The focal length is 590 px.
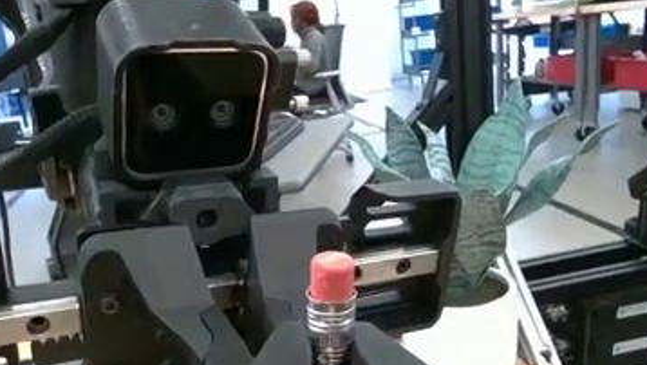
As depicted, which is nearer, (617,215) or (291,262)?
(291,262)

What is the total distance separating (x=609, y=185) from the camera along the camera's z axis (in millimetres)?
3440

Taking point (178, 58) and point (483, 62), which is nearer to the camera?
point (178, 58)

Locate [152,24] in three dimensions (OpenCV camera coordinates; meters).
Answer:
(-0.049, -0.045, 0.168)

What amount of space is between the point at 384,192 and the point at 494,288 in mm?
336

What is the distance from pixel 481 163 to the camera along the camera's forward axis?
51.5cm

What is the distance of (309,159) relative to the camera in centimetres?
107.6

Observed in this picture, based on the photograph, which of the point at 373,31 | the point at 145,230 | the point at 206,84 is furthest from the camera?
the point at 373,31

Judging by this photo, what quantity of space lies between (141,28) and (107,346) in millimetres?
89

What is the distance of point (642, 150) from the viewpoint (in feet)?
13.166

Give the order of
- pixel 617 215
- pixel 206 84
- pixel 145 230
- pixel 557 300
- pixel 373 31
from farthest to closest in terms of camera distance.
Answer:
pixel 373 31
pixel 617 215
pixel 557 300
pixel 206 84
pixel 145 230

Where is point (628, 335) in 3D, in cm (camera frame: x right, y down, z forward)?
(31.5, 16.0, 62.1)

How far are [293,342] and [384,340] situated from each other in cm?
1.5

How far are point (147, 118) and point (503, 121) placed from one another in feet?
1.315

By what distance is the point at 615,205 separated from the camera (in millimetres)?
3142

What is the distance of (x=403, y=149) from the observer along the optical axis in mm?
504

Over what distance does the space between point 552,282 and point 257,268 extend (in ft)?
1.733

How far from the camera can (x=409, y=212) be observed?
216mm

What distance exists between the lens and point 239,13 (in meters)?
0.185

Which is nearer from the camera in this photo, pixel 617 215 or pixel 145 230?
pixel 145 230

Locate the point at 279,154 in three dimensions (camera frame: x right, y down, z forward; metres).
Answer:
(-0.087, -0.052, 1.133)

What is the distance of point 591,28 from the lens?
164.53 inches
